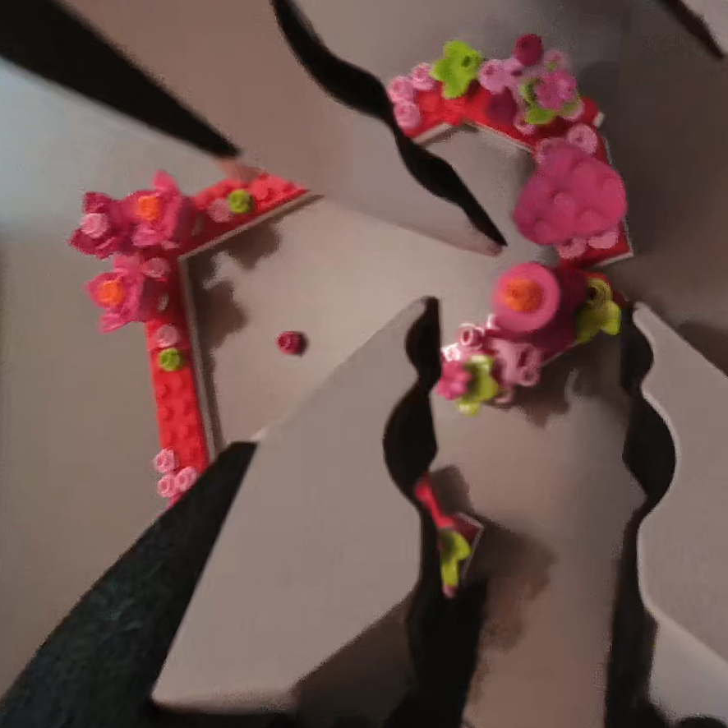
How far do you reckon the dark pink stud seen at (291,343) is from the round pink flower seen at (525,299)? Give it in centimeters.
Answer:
9.3cm
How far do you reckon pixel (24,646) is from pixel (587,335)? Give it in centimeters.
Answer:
24.8cm
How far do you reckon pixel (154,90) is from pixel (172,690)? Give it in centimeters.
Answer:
8.5cm
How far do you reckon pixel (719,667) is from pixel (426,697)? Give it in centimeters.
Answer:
13.5cm
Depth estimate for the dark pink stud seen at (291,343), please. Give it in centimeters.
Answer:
21.6cm
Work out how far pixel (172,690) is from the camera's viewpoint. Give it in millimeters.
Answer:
69mm
